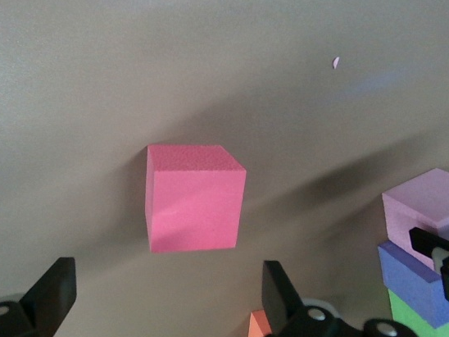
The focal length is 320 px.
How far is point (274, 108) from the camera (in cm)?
26.0
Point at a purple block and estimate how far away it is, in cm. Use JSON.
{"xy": [412, 280], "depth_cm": 30.6}
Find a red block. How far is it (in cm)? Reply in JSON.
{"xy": [194, 206], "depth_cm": 20.8}
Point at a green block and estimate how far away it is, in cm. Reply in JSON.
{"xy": [417, 317], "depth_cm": 33.3}
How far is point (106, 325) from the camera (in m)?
0.299
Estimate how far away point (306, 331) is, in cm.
9.6
